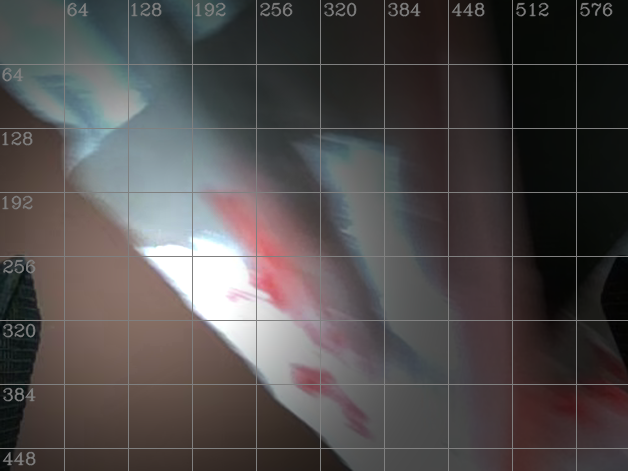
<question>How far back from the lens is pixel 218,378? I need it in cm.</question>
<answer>That's 80.1 cm.</answer>
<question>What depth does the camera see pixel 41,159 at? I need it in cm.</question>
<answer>73.4 cm.</answer>
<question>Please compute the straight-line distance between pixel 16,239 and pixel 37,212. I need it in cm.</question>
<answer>My estimate is 3.2 cm.</answer>
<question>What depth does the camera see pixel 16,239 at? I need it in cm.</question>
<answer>Estimated at 72.9 cm.</answer>
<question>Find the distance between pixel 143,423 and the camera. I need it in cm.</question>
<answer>Close to 78.2 cm.</answer>
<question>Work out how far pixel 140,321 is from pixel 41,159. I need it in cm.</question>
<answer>It's about 17.8 cm.</answer>
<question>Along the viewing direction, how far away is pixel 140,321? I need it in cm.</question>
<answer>That's 77.3 cm.</answer>
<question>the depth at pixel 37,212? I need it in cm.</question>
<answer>I'd estimate 73.6 cm.</answer>
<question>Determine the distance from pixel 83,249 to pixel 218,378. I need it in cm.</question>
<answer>I get 18.6 cm.</answer>
